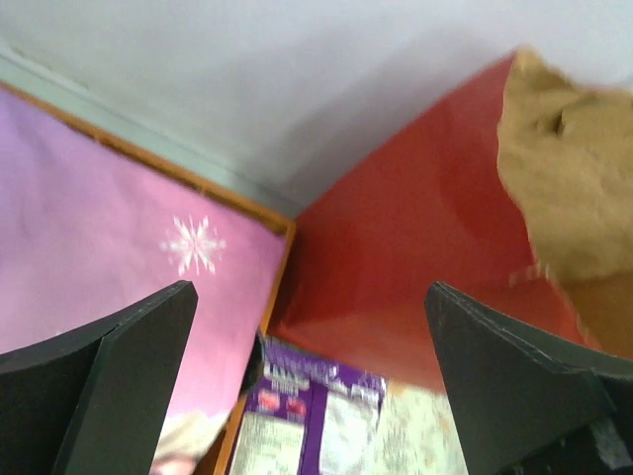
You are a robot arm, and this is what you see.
**Question:** How far is pixel (257, 110) from me, looking through this camera, in m? Use a full sentence.
**Answer:** The estimated depth of pixel (257, 110) from the camera is 0.322 m.

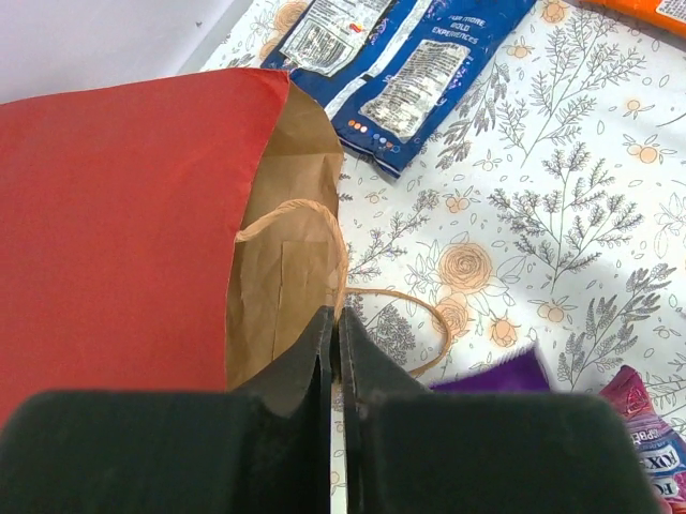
**Question:** How far is pixel (433, 311) from me, looking through this camera, in m? Use a full sentence.
**Answer:** The estimated depth of pixel (433, 311) from the camera is 0.316 m.

